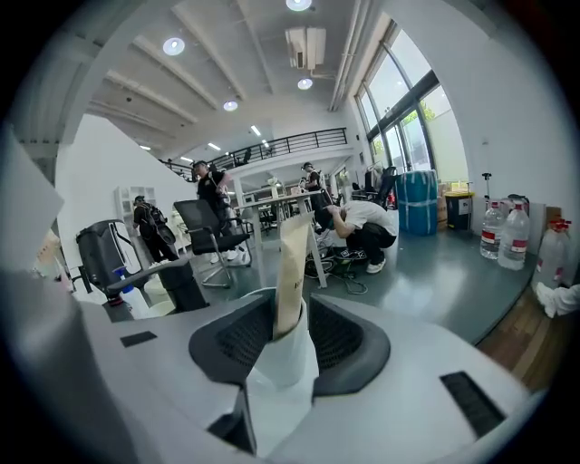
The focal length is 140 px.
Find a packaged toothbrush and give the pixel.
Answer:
[292,273]

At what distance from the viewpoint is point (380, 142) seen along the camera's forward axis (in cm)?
343.7

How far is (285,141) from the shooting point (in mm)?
5380

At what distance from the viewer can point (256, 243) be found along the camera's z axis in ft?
3.229

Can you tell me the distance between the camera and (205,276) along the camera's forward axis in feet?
5.046

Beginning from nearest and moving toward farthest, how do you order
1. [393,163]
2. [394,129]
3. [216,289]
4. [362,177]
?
[216,289] → [394,129] → [393,163] → [362,177]

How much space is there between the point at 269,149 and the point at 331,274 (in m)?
6.214

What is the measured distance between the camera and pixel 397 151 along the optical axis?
2803 mm

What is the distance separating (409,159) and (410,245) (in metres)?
2.629

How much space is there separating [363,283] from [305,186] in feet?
8.928

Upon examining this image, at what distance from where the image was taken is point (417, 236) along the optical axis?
1434mm

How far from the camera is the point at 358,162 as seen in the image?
470.2 cm

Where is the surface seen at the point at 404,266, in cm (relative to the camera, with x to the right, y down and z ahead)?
(99.7, 32.6, 96.3)

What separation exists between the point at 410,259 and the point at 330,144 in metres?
5.736

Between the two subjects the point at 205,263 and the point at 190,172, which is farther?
the point at 190,172

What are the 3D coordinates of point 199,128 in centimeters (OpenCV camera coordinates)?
(-456.0, -513.6, 524.6)

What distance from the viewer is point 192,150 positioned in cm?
590.8

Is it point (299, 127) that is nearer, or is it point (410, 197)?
point (410, 197)
